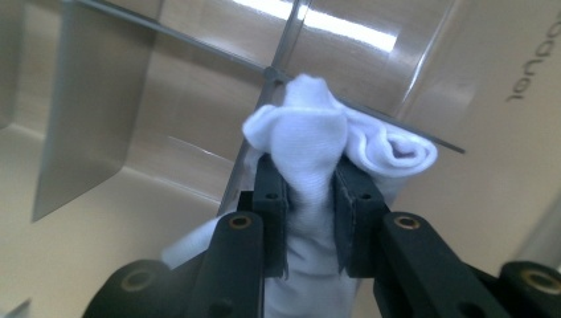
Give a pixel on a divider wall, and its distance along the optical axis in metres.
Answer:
(278, 56), 0.122 metres

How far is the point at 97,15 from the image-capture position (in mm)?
88

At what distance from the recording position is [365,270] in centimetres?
6.8

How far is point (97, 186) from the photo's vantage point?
0.125 metres

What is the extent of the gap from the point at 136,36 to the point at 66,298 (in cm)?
9.2

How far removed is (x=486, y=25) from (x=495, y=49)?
0.014m

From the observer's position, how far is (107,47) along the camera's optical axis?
9.8 cm

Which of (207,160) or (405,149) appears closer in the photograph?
(405,149)

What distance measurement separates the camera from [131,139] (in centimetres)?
13.9

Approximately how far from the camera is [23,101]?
0.450 feet

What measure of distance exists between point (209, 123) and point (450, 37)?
0.107 m

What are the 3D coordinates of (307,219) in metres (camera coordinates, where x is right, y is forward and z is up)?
(0.008, 0.081, -0.017)

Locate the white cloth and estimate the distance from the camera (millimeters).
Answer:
(311,142), 73 millimeters

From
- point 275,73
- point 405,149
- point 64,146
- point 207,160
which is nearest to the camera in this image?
point 405,149

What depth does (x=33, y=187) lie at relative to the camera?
0.111 meters

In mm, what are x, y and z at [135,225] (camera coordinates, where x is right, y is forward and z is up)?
(-57, 113, -26)

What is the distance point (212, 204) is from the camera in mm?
144

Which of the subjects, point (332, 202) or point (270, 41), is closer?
point (332, 202)

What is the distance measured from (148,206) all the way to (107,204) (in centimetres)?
1.6
